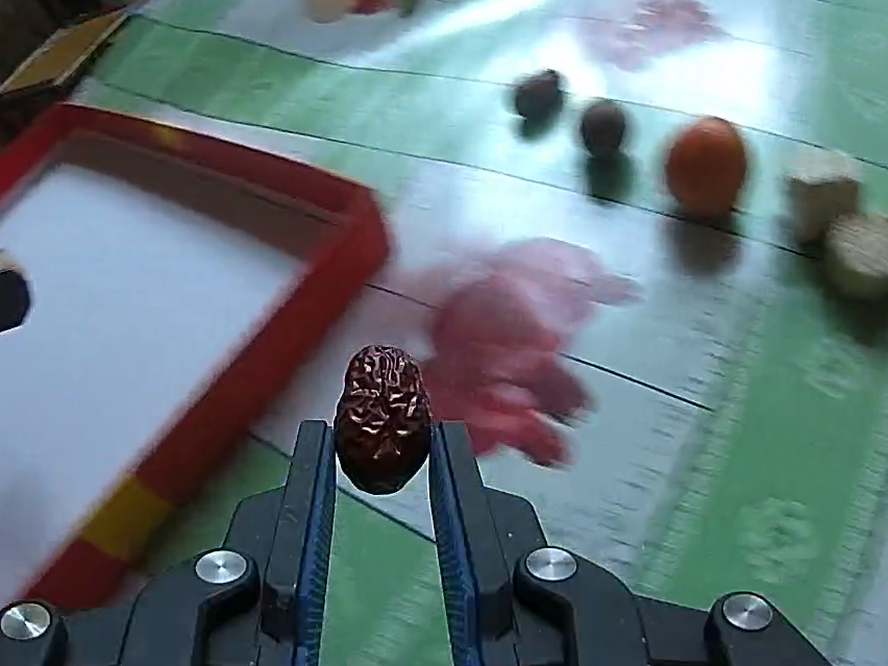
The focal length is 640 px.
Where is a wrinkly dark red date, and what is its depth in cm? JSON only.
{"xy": [384, 417], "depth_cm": 12.3}
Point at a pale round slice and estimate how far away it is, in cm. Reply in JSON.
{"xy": [870, 252], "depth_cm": 15.6}
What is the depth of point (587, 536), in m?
0.15
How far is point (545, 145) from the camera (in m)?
0.26
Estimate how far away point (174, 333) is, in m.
0.24
